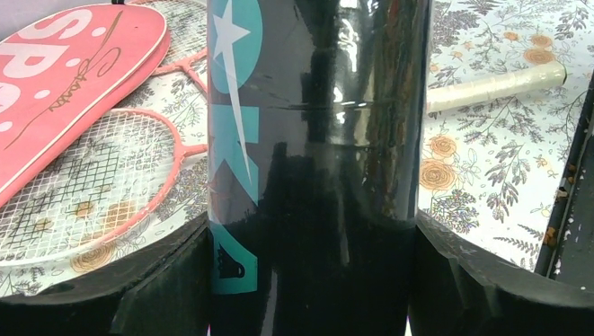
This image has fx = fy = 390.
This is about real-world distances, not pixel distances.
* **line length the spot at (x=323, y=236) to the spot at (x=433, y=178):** 30.6 centimetres
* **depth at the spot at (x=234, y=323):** 10.9 centimetres
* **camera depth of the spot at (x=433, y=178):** 37.3 centimetres
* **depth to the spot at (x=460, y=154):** 38.9 centimetres
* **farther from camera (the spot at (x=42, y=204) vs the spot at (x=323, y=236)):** the spot at (x=42, y=204)
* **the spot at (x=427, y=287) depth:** 11.5 centimetres
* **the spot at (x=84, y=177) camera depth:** 41.4 centimetres
